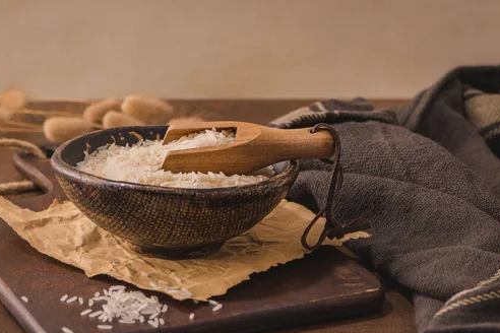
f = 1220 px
viewer distance to the wooden scoop seen at (246, 147) (centimeters) ... 67
the wooden scoop seen at (246, 147) measured length (centimeters) ... 9
depth at the dark brown bowl seen at (165, 205) (centimeters) ... 64
